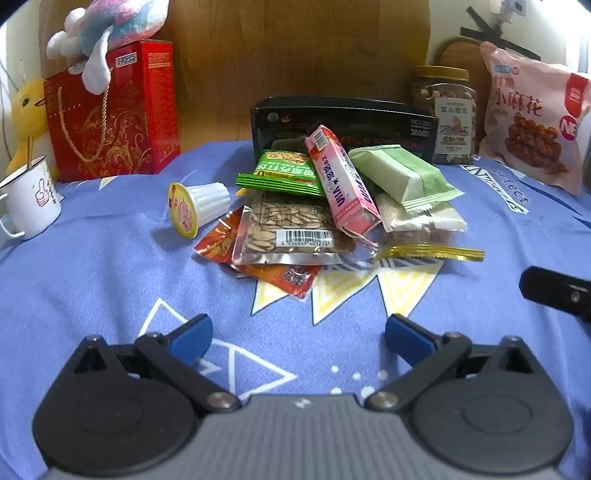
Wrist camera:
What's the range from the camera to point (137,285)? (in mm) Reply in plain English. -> Seen from the camera, point (137,285) lies at a depth of 167 millimeters.
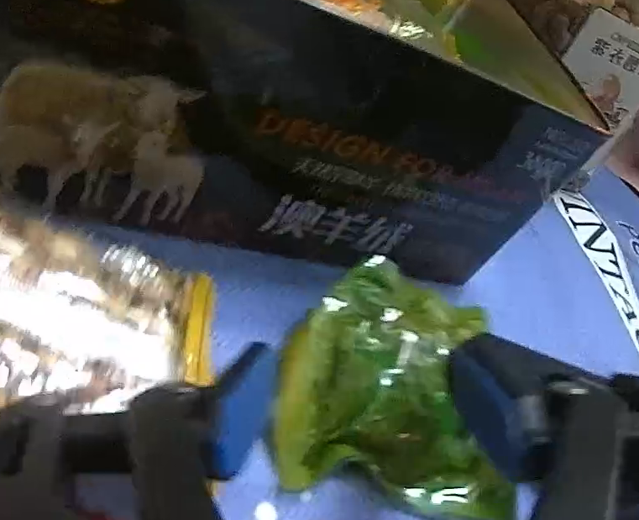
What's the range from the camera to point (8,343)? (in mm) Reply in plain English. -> Seen from the camera, point (8,343) lies at a depth of 118 millimeters.
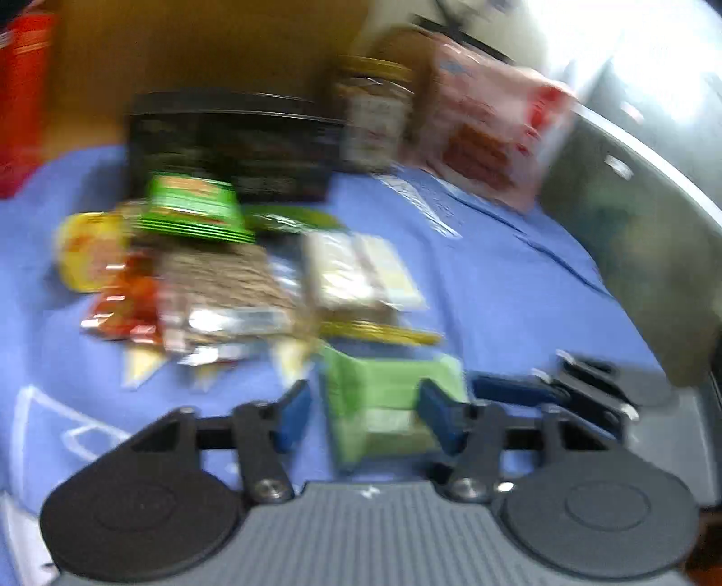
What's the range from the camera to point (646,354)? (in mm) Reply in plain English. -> Seen from the camera, point (646,354) lies at a depth of 331 millimeters.
